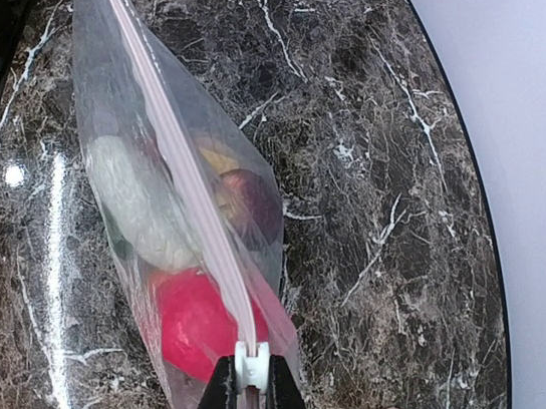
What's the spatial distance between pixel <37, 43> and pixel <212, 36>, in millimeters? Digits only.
263
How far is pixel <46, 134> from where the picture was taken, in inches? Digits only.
13.7
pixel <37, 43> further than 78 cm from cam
no
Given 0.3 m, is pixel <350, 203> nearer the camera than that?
no
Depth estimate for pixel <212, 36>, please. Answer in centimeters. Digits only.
44.5
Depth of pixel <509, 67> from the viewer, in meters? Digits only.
0.427
